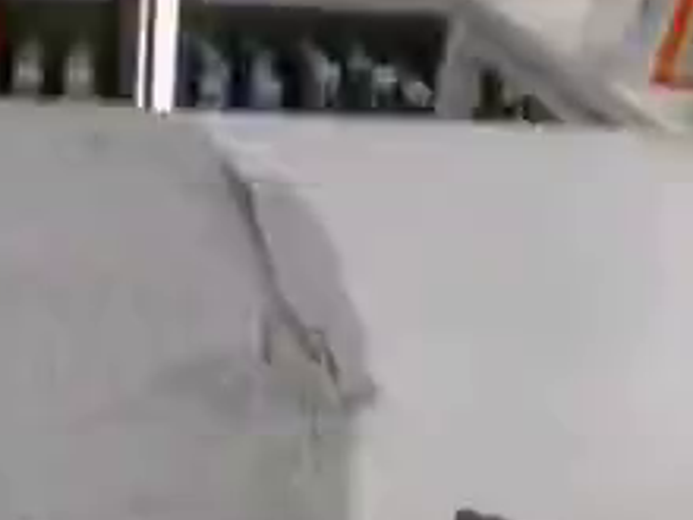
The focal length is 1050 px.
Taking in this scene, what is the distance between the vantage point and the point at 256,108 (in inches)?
57.86

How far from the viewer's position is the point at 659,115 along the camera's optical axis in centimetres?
84.7

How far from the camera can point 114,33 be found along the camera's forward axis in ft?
4.908

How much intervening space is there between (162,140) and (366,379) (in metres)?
0.269

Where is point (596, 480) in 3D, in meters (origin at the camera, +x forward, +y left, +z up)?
(0.392, -0.091, -0.082)

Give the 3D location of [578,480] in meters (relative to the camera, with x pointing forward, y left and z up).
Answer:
(0.390, -0.084, -0.081)

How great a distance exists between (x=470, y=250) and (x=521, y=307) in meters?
0.061

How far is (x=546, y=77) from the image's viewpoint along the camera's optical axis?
1.044 meters

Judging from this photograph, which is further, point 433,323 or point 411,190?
point 411,190

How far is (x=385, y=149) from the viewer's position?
677mm

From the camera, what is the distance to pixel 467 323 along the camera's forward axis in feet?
1.595

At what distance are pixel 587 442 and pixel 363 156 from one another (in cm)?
29.3

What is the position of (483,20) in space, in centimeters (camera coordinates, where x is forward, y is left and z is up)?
(114.6, -14.1, 25.2)

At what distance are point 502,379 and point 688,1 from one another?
55.7 cm

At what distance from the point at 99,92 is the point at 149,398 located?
1.128 metres

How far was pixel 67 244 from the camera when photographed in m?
0.493

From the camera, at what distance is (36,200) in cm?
53.1

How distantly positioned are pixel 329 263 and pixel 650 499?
19.6 cm

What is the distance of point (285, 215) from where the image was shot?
0.558 m
